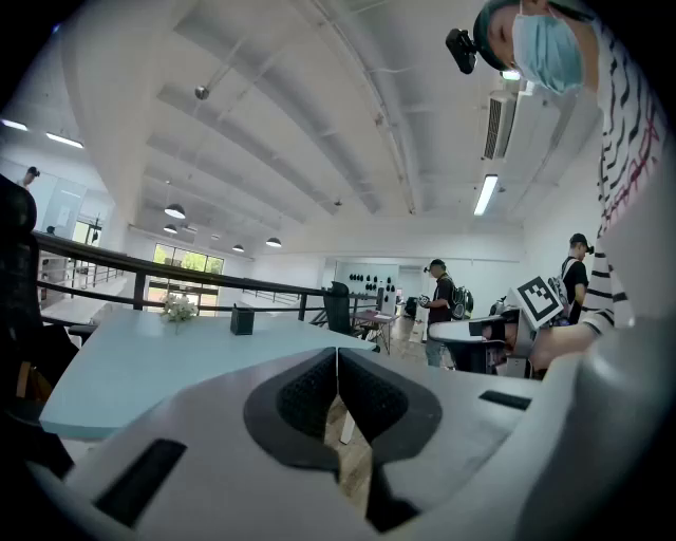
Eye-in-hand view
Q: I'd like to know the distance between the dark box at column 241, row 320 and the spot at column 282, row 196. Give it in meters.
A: 5.092 meters.
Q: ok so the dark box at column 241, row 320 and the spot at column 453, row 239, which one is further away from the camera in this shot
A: The spot at column 453, row 239.
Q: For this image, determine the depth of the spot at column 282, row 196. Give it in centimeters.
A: 478.9 centimeters.
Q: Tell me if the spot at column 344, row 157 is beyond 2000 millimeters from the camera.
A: Yes.
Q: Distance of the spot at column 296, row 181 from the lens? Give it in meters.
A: 3.955 meters.
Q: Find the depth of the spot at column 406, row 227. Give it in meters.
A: 4.576 meters.
